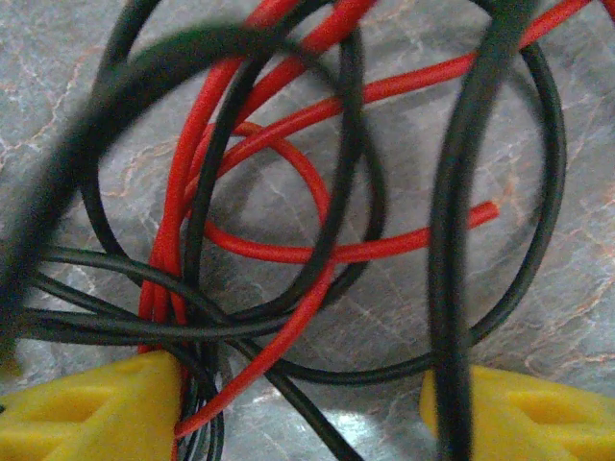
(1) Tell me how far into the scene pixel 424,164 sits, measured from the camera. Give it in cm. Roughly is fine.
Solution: approximately 8cm
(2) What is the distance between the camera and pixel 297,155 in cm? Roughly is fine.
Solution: approximately 8cm
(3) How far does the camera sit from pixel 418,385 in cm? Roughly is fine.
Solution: approximately 9cm
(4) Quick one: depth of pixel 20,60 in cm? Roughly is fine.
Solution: approximately 9cm
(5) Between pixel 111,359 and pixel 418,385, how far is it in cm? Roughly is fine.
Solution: approximately 8cm
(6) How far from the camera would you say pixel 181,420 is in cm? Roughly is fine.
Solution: approximately 9cm
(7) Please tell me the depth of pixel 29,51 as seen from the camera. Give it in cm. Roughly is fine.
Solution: approximately 9cm
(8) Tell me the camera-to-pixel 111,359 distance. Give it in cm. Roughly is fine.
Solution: approximately 10cm
